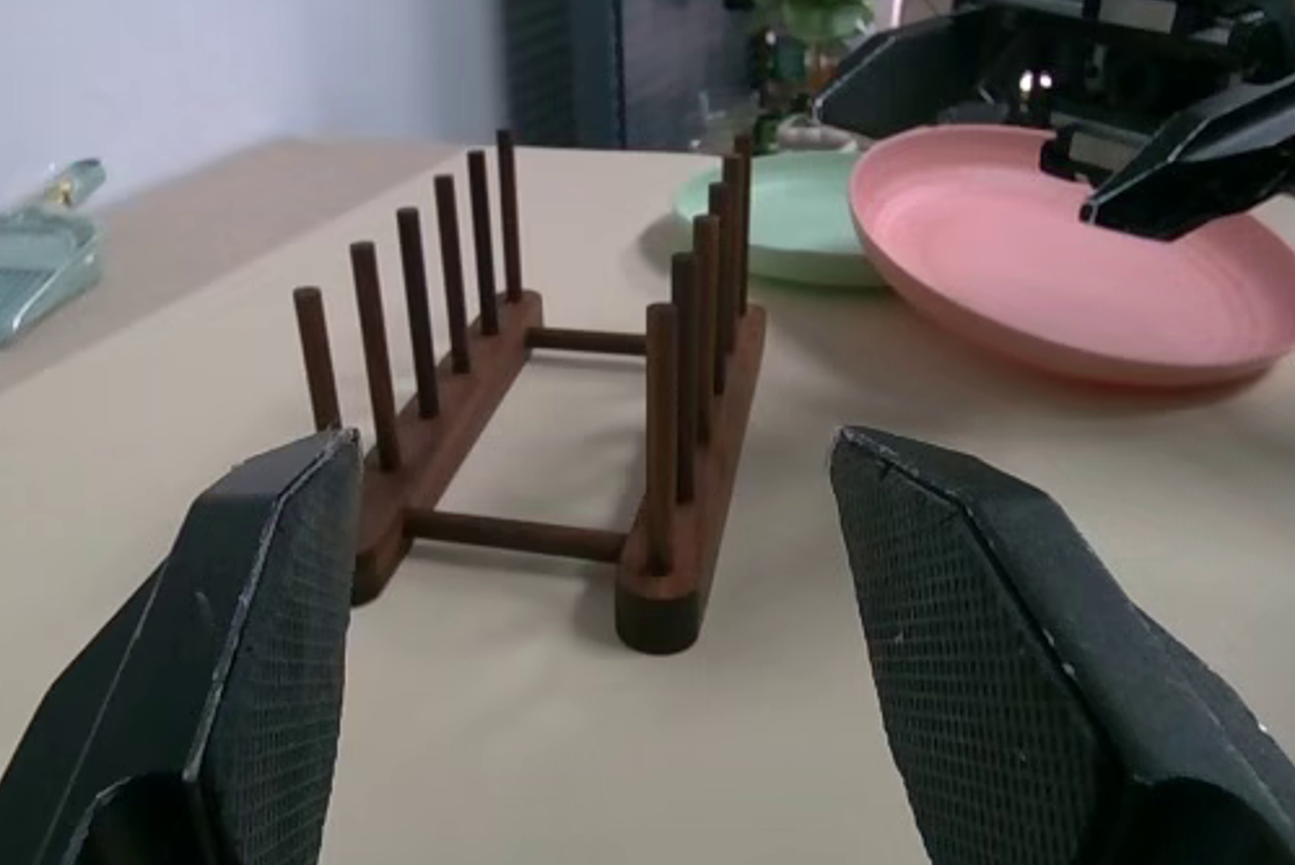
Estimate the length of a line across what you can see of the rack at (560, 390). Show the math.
True size ≈ 13.7 cm
Opposite edges: (370, 385), (751, 397)
Apparent size = √((751 - 370)² + (397 - 385)²) = 381 px
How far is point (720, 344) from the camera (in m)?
0.364
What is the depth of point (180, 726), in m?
0.062
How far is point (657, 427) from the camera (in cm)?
28.4
